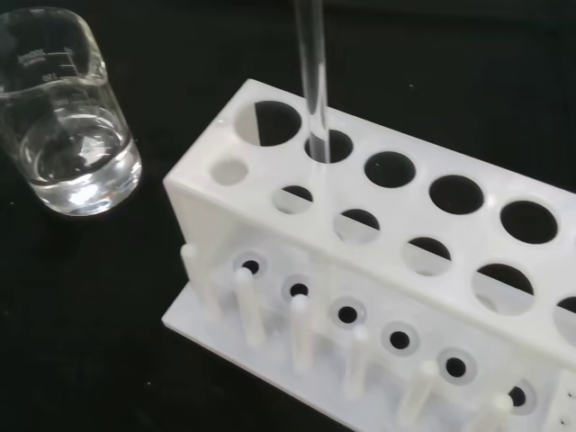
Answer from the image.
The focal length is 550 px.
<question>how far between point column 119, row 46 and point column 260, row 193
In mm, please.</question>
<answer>255 mm.</answer>
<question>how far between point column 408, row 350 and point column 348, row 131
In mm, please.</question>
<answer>112 mm.</answer>
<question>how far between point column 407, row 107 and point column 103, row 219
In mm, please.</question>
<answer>207 mm.</answer>
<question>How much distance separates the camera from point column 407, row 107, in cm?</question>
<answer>37.0 cm.</answer>
